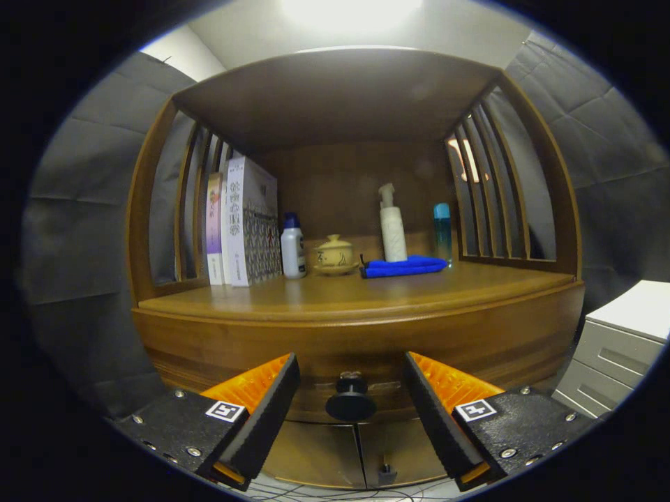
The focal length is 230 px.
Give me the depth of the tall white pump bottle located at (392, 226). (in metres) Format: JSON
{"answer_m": 0.429}
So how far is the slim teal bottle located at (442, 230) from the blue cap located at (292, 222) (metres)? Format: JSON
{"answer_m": 0.293}
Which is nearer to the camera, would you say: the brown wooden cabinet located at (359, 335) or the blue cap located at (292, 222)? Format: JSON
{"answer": "brown wooden cabinet"}
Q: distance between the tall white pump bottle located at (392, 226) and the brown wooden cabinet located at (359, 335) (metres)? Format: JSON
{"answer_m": 0.308}
